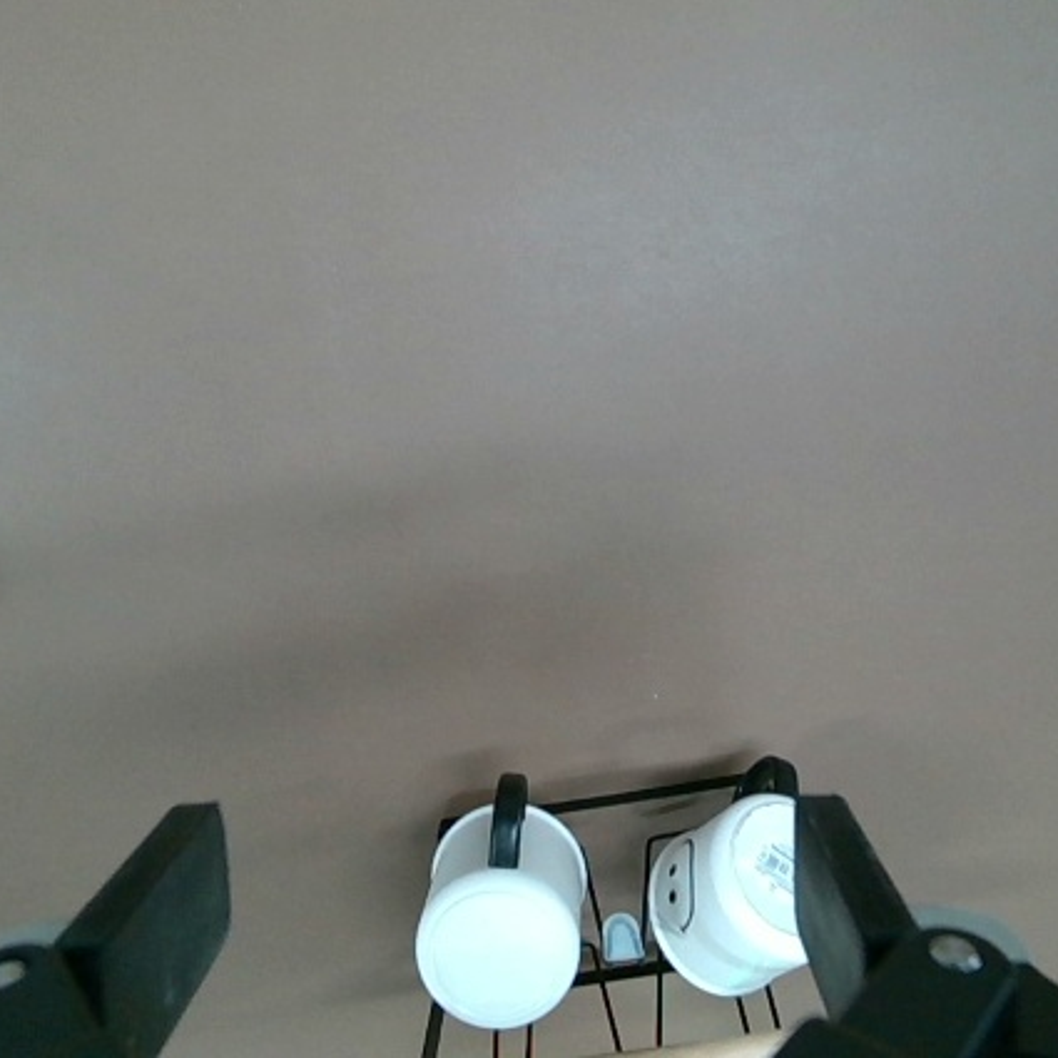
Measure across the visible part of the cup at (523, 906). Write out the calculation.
Physical size ~ 8.0 cm
Edge pixels: (432, 886), (578, 918)
Apparent size = sqrt((578 - 432)**2 + (918 - 886)**2) = 149 px
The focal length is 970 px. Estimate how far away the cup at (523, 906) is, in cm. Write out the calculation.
Distance from the camera = focal length * physical size / apparent size = 970 * 8.0 / 149 = 52.1 cm
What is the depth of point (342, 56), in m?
0.582
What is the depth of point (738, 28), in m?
0.583
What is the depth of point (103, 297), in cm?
60.1
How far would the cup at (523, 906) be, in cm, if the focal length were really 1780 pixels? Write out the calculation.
Distance from the camera = focal length * physical size / apparent size = 1780 * 8.0 / 149 = 95.6 cm
